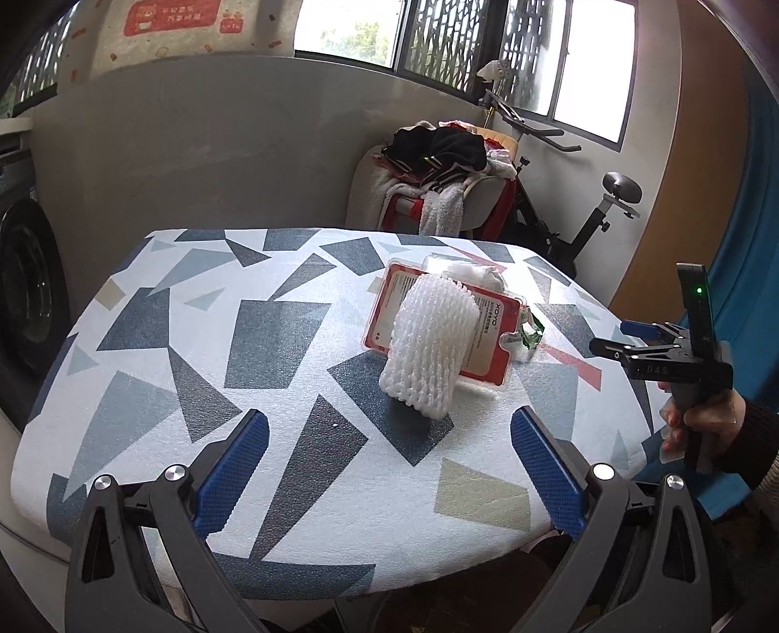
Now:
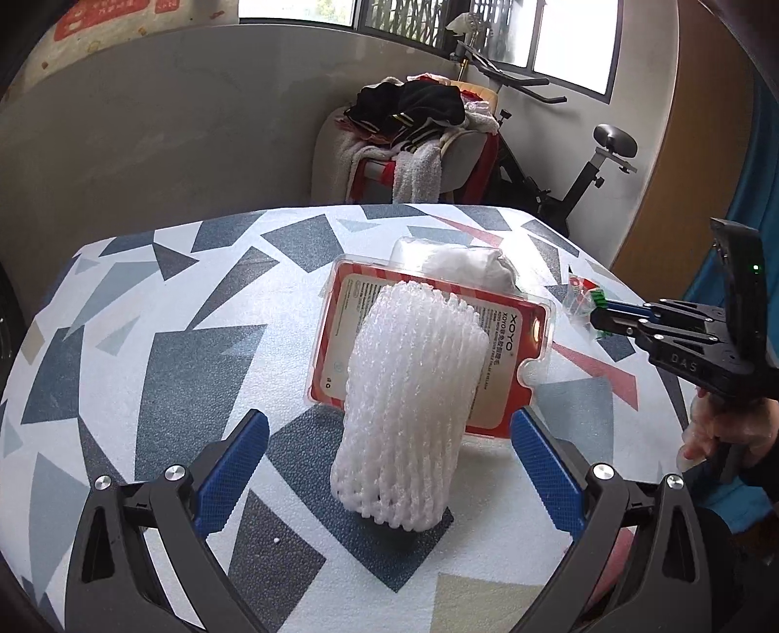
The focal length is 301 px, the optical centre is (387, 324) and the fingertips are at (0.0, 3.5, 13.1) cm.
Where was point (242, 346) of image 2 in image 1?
[314, 314]
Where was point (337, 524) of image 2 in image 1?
[377, 419]
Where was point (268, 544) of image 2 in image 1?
[329, 428]
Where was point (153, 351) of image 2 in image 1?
[240, 311]
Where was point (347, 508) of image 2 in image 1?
[389, 397]
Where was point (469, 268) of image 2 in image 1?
[472, 275]
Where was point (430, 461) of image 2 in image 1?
[441, 368]
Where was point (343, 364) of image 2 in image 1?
[389, 323]
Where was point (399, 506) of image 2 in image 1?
[422, 393]
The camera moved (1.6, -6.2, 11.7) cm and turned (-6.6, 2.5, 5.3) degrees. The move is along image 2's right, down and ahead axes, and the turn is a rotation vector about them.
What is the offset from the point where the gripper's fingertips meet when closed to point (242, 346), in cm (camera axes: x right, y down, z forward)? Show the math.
Match in image 1: (314, 314)
Lens distortion: small
With the camera's turn undone = (314, 314) rotated by (6.6, -2.5, -5.3) degrees = (297, 286)
Disparity in y = 286 - 346 = -60 px
Pixels from centre = 286 - 324 = -38 px
Depth = (focal length × move down - pixels from centre × move ahead) / disparity = (301 × (-6.2) - (-38) × 11.7) / (-60) = (-1866.2 - (-444.6)) / (-60) = -1421.6 / (-60) = 23.7 cm
Right of the camera ≈ -12.5 cm
Down from the camera ≈ 1.9 cm
From the fingertips = (right, down, depth) - fingertips = (-12.5, 1.9, 23.7) - (0.0, 3.5, 13.1) = (-12.5, -1.6, 10.6) cm
Between the fingers? no
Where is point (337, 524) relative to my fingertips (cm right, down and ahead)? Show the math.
Match in image 1: (377, 419)
Lens distortion: too large to triangulate
Depth ≈ 14.4 cm
Right of the camera ≈ -2.9 cm
Down from the camera ≈ 11.6 cm
From the fingertips = (right, down, depth) - fingertips = (-2.9, 11.6, 14.4) - (0.0, 3.5, 13.1) = (-2.9, 8.1, 1.3) cm
Between the fingers? no
